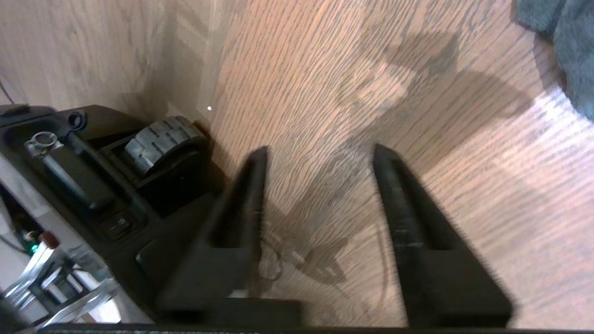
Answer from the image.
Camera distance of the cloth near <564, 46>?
Approximately 0.19 meters.

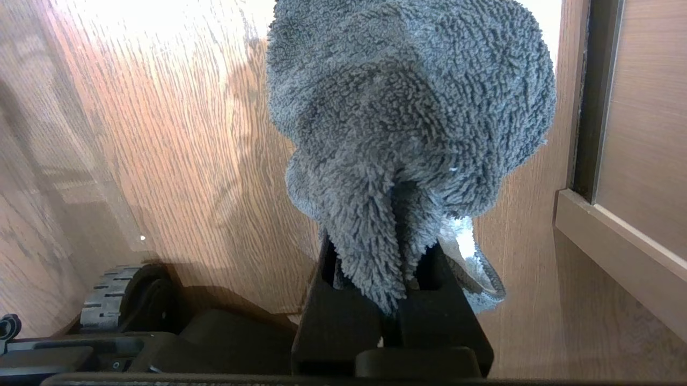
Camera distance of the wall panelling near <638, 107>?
Approximately 0.34 meters.

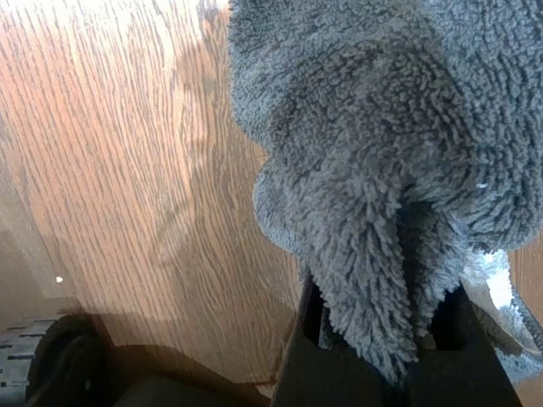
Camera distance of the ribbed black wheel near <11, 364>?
Approximately 0.46 meters.

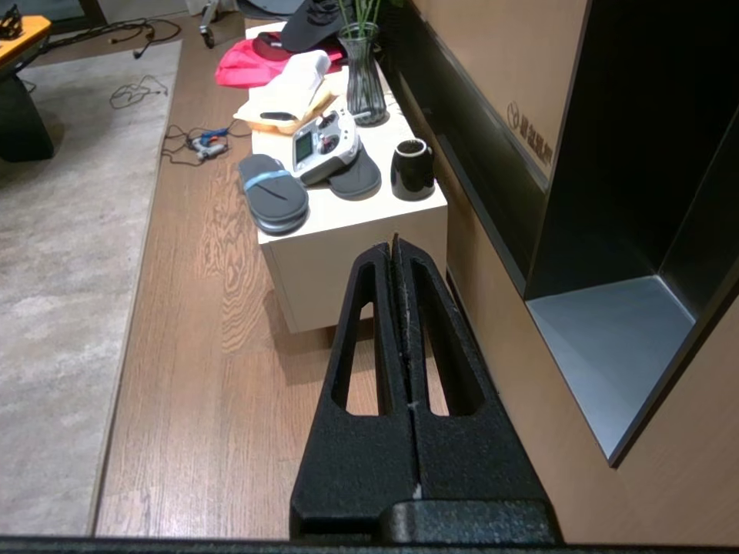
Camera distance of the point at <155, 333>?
Approximately 1.33 meters.

